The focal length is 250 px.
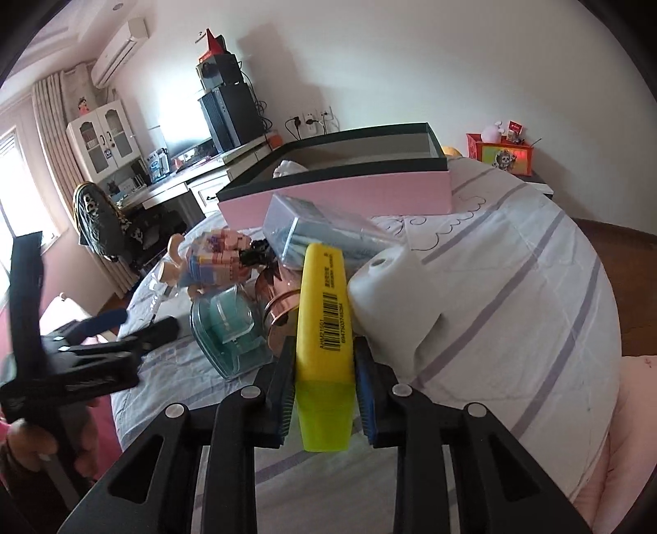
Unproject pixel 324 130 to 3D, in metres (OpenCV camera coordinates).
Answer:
(0.005, -0.871, 1.275)

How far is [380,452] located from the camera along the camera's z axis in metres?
0.096

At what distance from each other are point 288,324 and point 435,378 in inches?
3.29

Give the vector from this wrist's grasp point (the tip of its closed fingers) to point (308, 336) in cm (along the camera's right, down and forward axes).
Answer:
(-0.7, -1.4, -2.7)

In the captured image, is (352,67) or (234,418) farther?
(352,67)

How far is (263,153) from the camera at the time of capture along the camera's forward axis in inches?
49.61

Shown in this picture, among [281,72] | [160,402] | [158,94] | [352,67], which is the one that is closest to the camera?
[160,402]

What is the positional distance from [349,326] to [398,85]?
1.407m

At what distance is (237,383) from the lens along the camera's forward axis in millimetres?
146

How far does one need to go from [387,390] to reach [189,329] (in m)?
0.177

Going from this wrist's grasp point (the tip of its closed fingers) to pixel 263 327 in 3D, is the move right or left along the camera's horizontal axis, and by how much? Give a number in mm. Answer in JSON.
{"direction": "left", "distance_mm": 36}

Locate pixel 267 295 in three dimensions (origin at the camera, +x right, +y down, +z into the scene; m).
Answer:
(-0.034, 0.009, 0.149)

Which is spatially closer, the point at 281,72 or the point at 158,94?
the point at 281,72

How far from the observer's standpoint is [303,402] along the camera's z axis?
0.093m

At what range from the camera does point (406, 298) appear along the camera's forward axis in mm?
114

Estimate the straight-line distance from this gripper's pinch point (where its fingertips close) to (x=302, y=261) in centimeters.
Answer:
5.0

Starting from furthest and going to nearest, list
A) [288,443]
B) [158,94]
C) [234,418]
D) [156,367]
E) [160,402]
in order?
1. [158,94]
2. [156,367]
3. [160,402]
4. [288,443]
5. [234,418]

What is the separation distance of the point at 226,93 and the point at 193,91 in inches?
24.06

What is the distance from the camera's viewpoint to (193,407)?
13.5cm

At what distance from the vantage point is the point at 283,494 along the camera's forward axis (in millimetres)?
87

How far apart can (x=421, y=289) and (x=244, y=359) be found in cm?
10.9

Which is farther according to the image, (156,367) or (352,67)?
(352,67)

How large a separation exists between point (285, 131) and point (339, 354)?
1.571 metres

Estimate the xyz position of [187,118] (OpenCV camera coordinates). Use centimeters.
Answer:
(-92.0, -109.9, 127.0)

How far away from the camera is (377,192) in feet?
0.784

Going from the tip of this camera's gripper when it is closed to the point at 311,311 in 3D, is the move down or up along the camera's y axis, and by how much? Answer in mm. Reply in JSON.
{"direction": "up", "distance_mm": 23}

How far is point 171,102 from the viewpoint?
1318 mm
